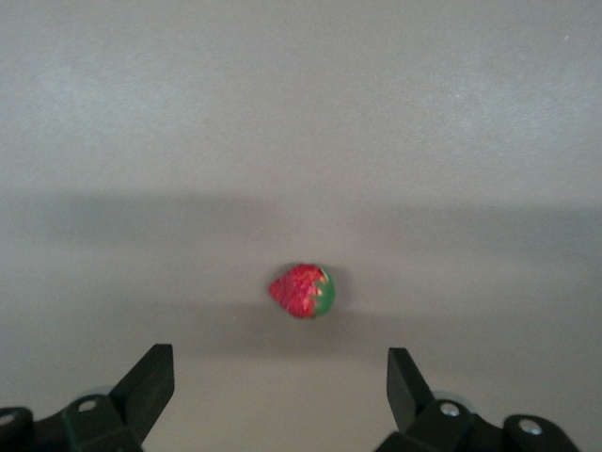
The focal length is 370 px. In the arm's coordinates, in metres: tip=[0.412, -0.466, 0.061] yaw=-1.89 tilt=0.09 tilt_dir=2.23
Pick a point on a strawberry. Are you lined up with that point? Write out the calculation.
Strawberry: at (304, 291)
Where the gripper would land: (292, 312)
Offset right in the picture ≈ 0.009 m
Offset up in the picture ≈ 0.022 m
Picture right, in the arm's axes = (cos(yaw), sin(yaw)) = (cos(-1.89), sin(-1.89)) = (-0.314, -0.949)
Picture up, in the arm's axes = (-sin(yaw), cos(yaw)) = (0.949, -0.314)
Move = offset right * picture right + offset up * picture up = 0.009 * (-0.314, -0.949) + 0.022 * (0.949, -0.314) = (0.018, -0.015) m
Target = tip + move = (0.412, -0.466) + (0.018, -0.015) = (0.430, -0.481) m
Length of the move = sqrt(0.018^2 + (-0.015)^2) = 0.023 m
Lined up (within 0.02 m)? 0.023 >= 0.02, so no
